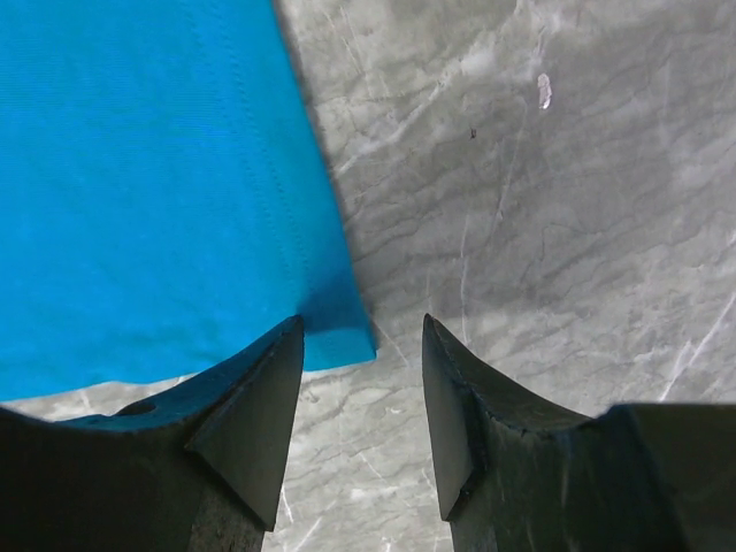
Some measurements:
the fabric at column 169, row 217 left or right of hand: Left
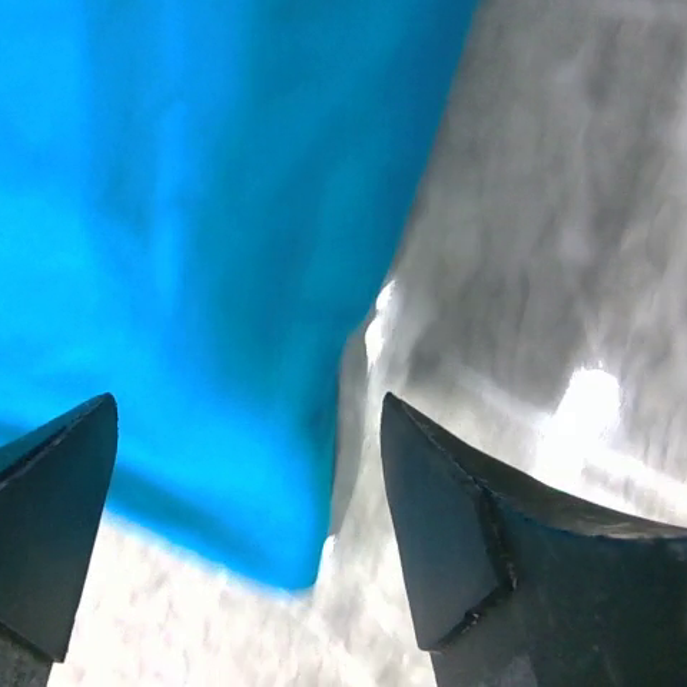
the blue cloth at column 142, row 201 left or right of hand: Left
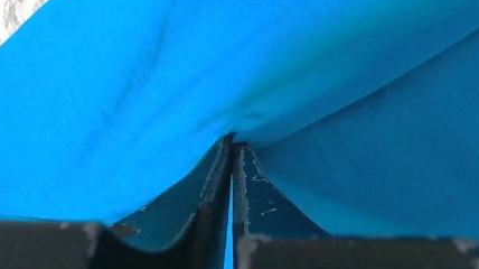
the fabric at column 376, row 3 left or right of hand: Right
